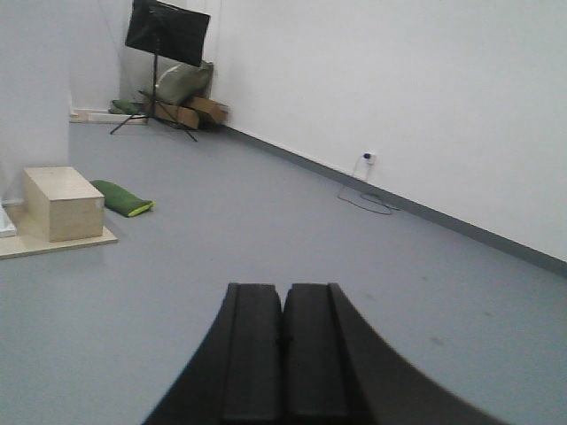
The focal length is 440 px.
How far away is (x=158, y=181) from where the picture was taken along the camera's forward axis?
321.2 cm

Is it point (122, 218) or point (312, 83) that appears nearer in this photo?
point (122, 218)

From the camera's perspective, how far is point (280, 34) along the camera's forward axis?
14.777 feet

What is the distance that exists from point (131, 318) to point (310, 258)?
102.8cm

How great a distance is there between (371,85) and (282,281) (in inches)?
87.58

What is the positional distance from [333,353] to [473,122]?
3.290 meters

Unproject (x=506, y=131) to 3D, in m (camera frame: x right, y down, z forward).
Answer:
(1.486, -0.436, 2.913)

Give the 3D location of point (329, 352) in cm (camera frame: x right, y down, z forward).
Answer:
(1.1, 3.6, 10.1)

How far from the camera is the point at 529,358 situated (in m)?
1.770

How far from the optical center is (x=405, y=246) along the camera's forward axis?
2.714m

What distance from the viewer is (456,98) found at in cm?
313.3

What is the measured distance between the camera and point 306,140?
14.280ft

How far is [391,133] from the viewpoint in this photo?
3577mm

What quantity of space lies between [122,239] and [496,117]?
8.088 feet

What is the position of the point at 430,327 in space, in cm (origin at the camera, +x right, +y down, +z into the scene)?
(63.7, 55.6, 188.3)

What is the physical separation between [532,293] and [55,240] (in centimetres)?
241.2

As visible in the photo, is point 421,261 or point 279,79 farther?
point 279,79

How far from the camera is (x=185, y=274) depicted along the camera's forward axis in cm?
197.9

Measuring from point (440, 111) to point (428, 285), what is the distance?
4.976 ft

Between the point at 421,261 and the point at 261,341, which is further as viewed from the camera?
the point at 421,261

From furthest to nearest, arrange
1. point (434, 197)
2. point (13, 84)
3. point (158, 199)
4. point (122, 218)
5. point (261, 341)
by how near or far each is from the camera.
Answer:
point (434, 197), point (158, 199), point (122, 218), point (13, 84), point (261, 341)

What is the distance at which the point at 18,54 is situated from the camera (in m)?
2.146

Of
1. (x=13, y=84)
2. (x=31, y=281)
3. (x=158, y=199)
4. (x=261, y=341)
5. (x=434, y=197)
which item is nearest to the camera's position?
(x=261, y=341)
